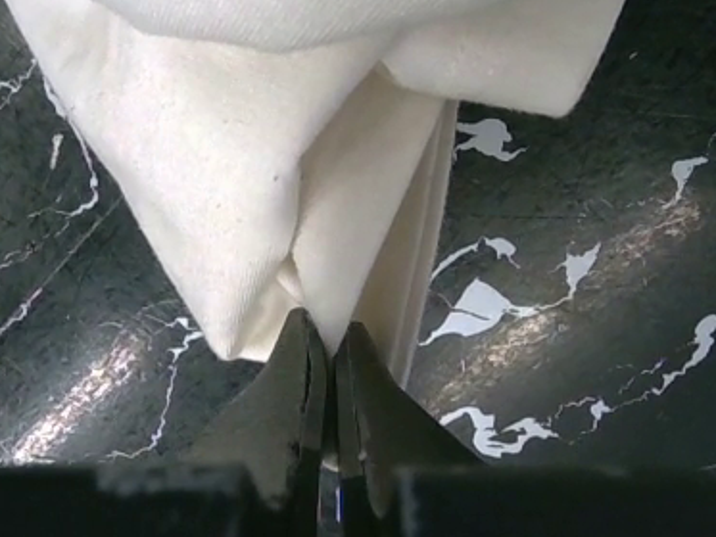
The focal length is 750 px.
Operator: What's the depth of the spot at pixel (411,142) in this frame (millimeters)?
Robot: 134
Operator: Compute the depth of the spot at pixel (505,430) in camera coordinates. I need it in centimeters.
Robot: 22.1
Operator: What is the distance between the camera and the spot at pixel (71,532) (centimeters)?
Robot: 3.2
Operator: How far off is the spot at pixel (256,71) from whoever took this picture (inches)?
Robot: 4.5
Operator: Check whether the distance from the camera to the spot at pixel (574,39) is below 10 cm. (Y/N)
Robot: N
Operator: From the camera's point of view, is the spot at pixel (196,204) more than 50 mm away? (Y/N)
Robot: Y
